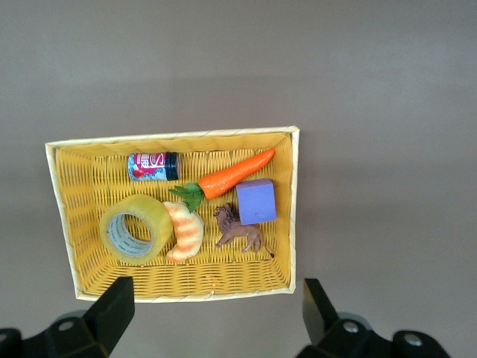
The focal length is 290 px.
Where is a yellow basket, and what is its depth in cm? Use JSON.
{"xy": [92, 182], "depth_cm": 51.1}
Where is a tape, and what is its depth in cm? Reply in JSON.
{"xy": [135, 251], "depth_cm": 49.5}
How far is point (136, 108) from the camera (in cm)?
48.7
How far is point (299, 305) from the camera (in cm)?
58.1
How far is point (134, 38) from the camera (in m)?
0.46
